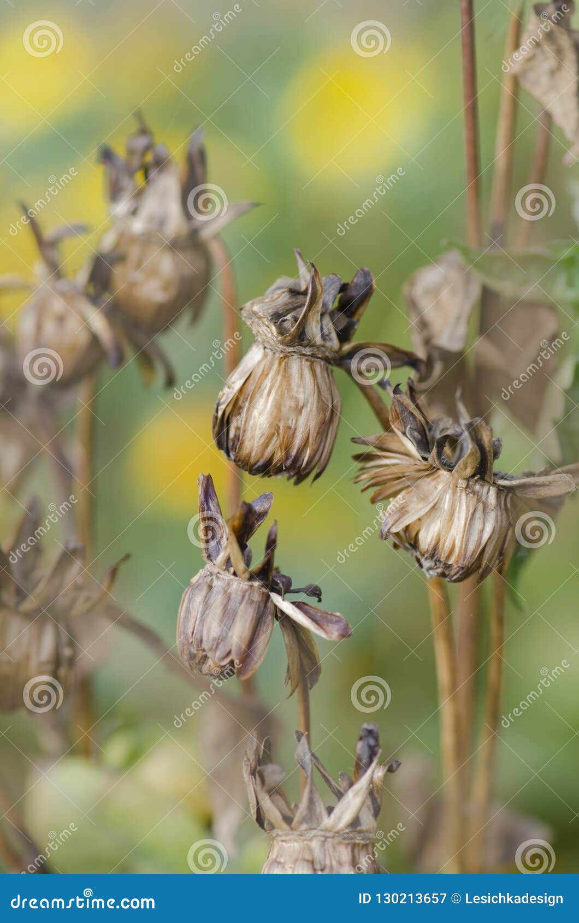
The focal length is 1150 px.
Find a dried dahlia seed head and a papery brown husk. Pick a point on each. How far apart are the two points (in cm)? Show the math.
Dried dahlia seed head: pixel (246, 600), depth ≈ 19.5 cm
Papery brown husk: pixel (280, 402), depth ≈ 19.8 cm
Offset in the image plane ≈ 3.4 cm
Depth offset = 19.8 - 19.5 = 0.3 cm
Straight-line distance = √(offset in the image plane² + depth offset²) = √(3.4² + 0.3²) = 3.4 cm
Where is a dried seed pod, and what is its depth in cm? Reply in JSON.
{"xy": [296, 374], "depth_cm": 19.9}
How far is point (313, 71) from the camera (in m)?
0.275
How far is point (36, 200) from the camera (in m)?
0.284
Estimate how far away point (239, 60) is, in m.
0.276
